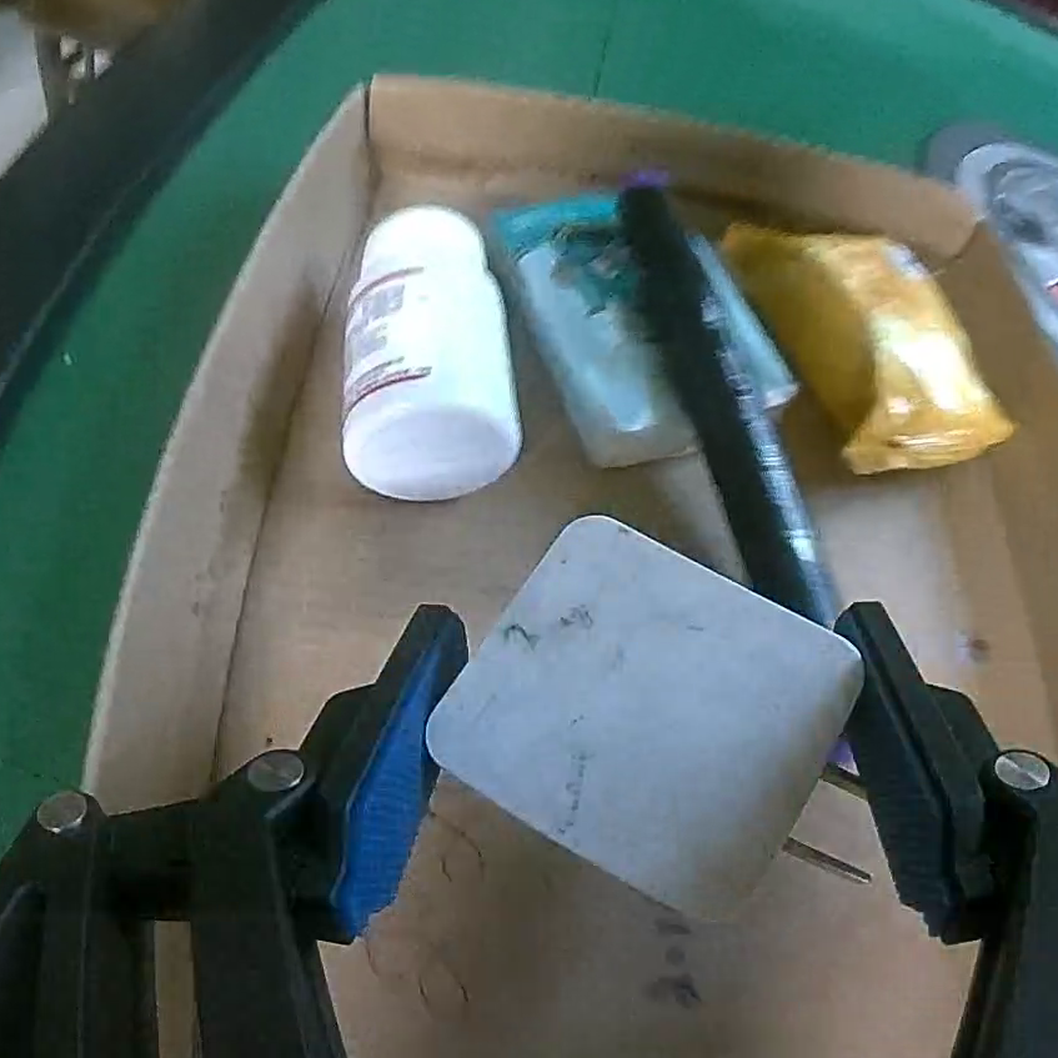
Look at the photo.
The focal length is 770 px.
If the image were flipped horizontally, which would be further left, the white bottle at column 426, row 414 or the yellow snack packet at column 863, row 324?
the yellow snack packet
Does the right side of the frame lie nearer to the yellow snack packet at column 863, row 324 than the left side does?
yes
